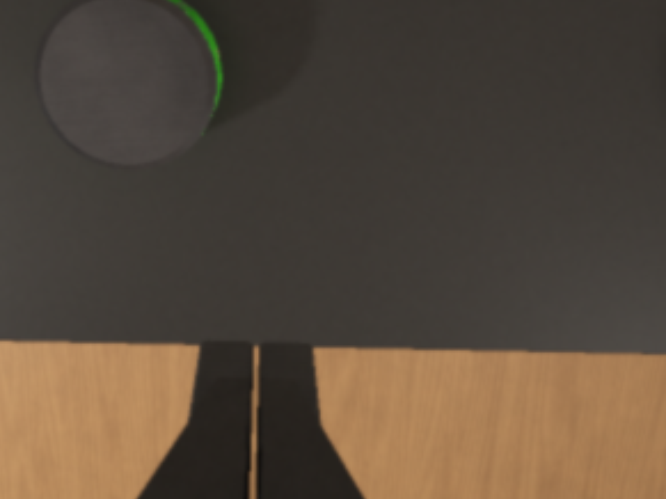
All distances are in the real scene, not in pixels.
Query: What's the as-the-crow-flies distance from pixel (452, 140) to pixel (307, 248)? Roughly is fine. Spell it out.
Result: Nine centimetres
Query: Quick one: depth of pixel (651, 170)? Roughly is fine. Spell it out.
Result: Thirty-nine centimetres
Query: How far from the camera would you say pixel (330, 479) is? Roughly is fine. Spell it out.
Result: Nine centimetres
